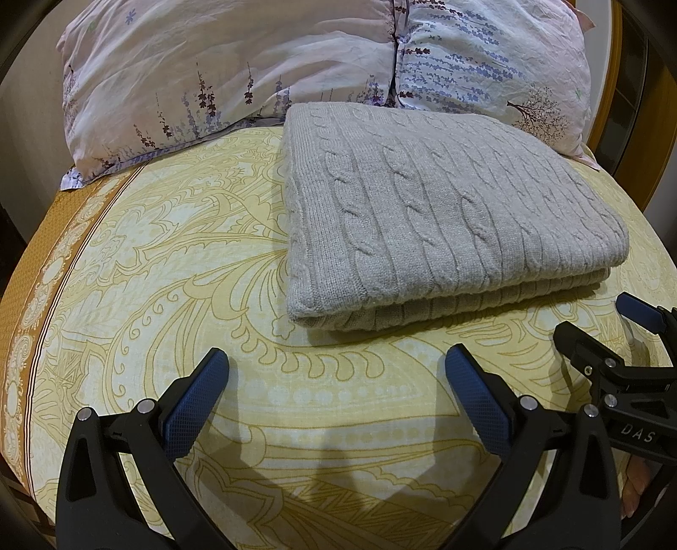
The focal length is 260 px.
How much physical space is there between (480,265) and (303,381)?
0.092 meters

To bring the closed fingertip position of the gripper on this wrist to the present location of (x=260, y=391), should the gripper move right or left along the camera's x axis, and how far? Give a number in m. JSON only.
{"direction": "left", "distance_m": 0.034}

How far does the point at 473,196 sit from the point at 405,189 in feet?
0.114

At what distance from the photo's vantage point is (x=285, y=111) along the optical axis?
27.1cm

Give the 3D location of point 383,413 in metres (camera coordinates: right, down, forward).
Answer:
(0.019, 0.059, 0.098)

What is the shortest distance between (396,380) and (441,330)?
3.6cm

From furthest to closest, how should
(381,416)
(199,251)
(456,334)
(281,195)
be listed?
(281,195) → (199,251) → (456,334) → (381,416)

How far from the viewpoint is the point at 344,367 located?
0.366 feet

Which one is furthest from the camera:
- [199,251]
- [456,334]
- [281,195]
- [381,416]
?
[281,195]

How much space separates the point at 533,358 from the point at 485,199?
90mm

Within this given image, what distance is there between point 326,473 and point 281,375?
0.049 metres

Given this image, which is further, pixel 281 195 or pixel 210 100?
pixel 210 100

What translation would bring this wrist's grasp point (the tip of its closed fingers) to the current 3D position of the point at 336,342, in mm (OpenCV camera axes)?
(0, -3, -11)

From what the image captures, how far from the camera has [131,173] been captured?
25.9 cm

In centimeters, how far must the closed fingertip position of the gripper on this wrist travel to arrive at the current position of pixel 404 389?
4.2

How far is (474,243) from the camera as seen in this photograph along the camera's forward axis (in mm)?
104

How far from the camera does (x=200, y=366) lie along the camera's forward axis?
89 mm

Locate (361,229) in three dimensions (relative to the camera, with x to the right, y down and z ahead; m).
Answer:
(0.010, -0.018, 0.104)

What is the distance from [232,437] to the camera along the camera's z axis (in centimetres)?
9.0

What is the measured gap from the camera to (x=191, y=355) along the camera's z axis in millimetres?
113

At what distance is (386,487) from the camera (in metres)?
0.078

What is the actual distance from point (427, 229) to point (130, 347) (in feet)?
0.559

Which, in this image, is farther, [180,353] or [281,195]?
[281,195]

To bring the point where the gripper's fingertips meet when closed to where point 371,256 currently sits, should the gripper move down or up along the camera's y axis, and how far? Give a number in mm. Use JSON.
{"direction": "up", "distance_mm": 42}

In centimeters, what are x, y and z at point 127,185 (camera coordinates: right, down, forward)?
(-26.7, -11.3, 23.7)

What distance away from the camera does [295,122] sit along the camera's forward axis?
0.156m

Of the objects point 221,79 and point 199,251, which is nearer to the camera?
point 199,251
